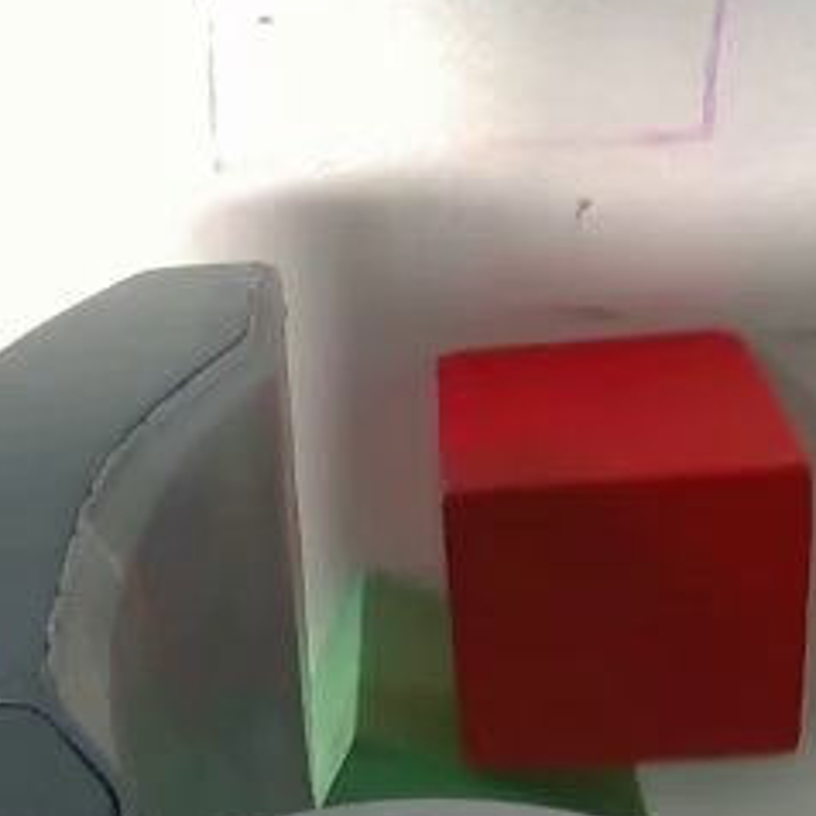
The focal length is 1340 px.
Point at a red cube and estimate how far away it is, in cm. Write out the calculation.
Position in the image: (629, 509)
Edges: (446, 565), (812, 537)
Size in pixels = sqrt((812 - 446)^2 + (565 - 537)^2) = 367 px
Actual size ≈ 3.9 cm
Depth = focal length * actual size / size in pixels = 1340 * 3.9 / 367 = 14.2 cm
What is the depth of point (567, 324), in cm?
18.0
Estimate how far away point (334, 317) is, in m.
0.18
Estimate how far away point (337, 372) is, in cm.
18.7
